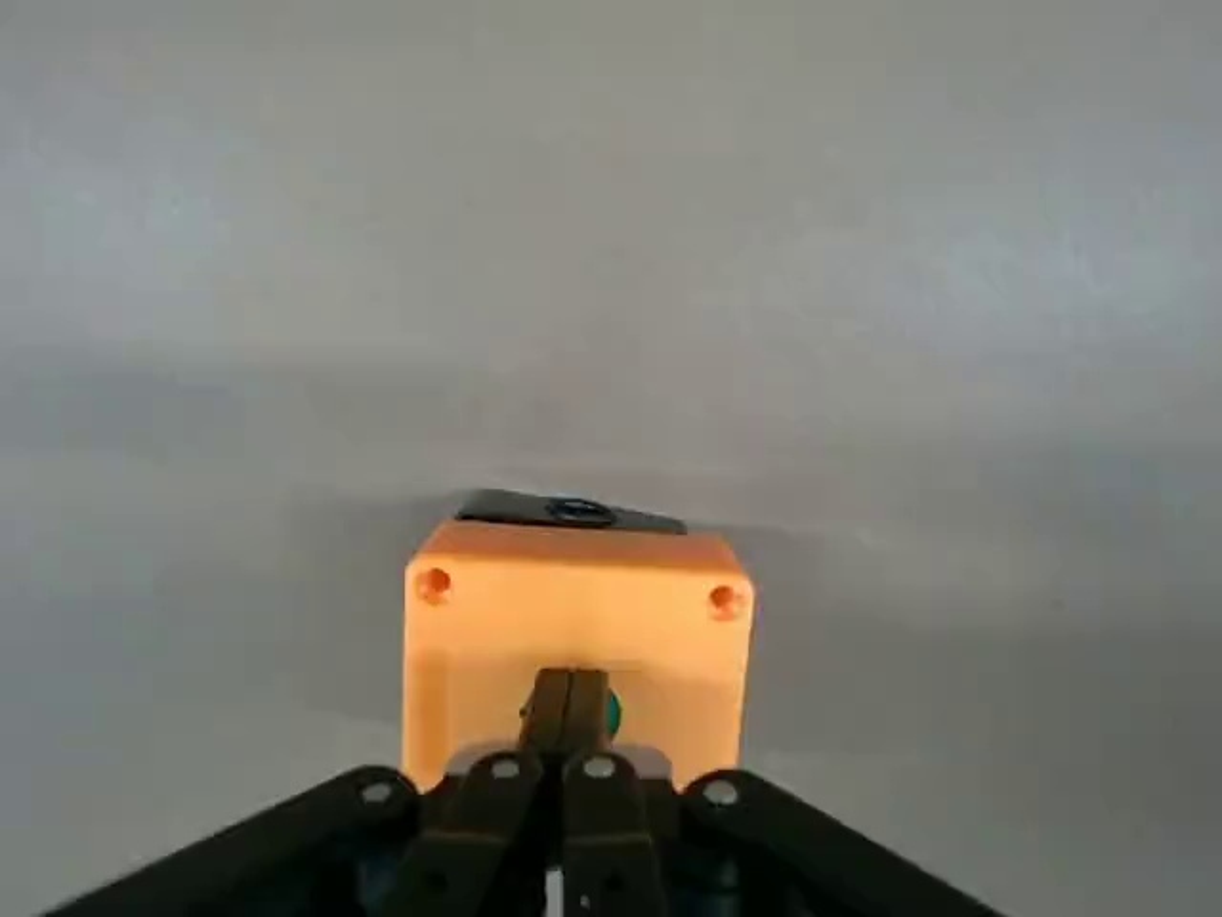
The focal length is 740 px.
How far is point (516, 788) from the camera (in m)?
0.105
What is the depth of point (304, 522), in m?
0.239
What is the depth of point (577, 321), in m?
0.230
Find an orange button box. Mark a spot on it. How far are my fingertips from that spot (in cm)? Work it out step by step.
Where the fingertips would meet: at (575, 709), depth ≈ 15.6 cm
Orange button box: at (461, 633), depth ≈ 16.1 cm
Ahead = object depth − fingertip depth = 16.1 − 15.6 = 0.5 cm
Right of the fingertips ≈ -2.5 cm
Down from the fingertips ≈ -1.5 cm
Total distance = √(ahead² + right² + down²) = √(0.5² + (-2.5)² + (-1.5)²) = 3.0 cm
